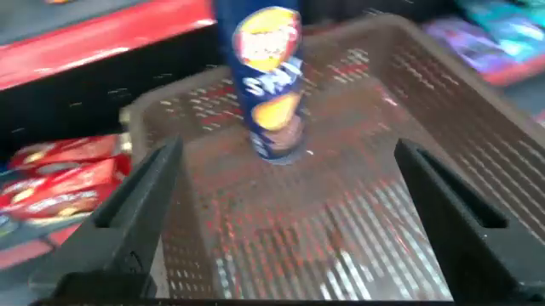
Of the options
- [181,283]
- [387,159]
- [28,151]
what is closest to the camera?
[181,283]

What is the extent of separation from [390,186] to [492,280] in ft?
0.961

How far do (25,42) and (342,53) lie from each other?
38.4 centimetres

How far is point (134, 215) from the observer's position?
78mm

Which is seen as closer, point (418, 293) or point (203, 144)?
point (418, 293)

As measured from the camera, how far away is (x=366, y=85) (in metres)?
0.419

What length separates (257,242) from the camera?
33.0 centimetres

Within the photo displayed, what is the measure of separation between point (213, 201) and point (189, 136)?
99 mm

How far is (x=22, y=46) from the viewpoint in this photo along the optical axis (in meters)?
0.311

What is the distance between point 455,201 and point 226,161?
12.72 inches

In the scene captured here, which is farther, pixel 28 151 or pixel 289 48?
pixel 28 151

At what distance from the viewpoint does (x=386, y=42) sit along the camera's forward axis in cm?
39.4

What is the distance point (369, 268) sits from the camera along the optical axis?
0.997 feet

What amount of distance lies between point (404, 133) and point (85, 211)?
63.4cm

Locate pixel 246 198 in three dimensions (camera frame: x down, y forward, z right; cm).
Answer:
(5.7, 35.8, -3.2)

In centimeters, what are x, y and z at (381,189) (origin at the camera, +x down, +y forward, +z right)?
(4.4, 34.5, 13.6)

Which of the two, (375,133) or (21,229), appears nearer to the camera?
(375,133)

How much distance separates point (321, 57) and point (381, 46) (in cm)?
8.9

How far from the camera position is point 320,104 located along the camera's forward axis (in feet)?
1.357

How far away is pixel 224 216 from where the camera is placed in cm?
34.9

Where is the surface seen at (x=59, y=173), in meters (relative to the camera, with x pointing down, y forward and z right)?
(0.041, 0.565, -0.433)

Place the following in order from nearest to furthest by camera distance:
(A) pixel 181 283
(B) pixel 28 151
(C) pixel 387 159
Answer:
(A) pixel 181 283
(C) pixel 387 159
(B) pixel 28 151

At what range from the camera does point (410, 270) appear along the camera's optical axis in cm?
29.8
